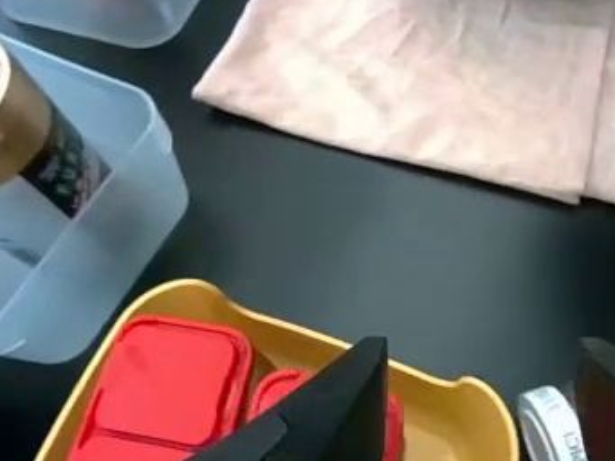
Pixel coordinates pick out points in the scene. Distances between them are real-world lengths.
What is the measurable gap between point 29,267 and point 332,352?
0.173m

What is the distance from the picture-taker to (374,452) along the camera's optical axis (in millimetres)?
89

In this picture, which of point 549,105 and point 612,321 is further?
point 549,105

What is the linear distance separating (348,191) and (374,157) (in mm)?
25

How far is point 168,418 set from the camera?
18.6cm

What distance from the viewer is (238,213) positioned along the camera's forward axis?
316 mm

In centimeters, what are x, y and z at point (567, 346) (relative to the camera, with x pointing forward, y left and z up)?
(25.2, -12.0, -5.4)

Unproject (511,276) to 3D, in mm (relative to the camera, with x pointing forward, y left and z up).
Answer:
(273, -99, -22)

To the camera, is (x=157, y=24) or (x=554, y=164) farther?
(x=157, y=24)

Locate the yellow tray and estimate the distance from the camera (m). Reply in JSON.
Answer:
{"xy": [457, 420], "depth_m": 0.231}

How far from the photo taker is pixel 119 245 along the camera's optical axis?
282mm

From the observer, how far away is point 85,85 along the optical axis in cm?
29.1

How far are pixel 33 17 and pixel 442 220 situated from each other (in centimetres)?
28.3

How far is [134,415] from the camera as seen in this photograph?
189 millimetres

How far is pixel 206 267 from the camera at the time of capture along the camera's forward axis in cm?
30.5

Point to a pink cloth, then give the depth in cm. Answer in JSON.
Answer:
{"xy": [440, 80], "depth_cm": 32.9}

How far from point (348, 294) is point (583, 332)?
113 mm

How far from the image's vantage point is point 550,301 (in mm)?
264

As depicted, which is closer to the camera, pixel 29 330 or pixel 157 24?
pixel 29 330
